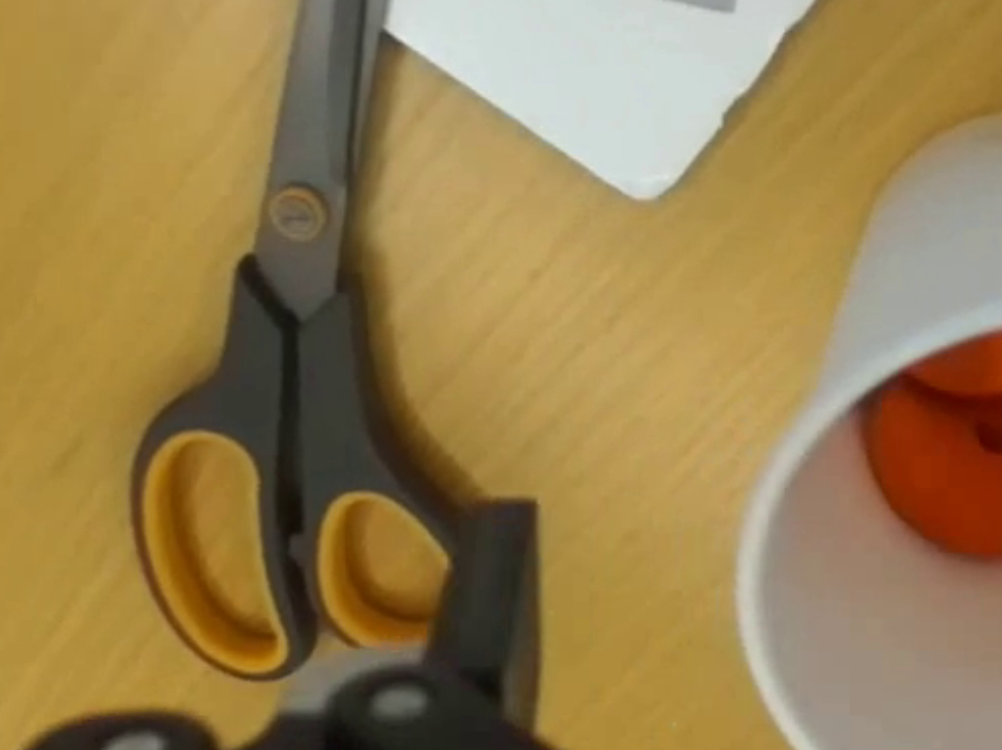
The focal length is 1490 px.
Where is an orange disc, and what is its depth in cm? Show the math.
Location: (974, 456)
Edges: (963, 554), (979, 400)
Size in pixels = √((979 - 963)² + (554 - 400)²) = 155 px
True size ≈ 2.8 cm
Depth = focal length · true size / size in pixels = 1490 · 2.8 / 155 = 26.9 cm
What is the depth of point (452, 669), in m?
0.123
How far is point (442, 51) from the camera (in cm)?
26.9
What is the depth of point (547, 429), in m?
0.306
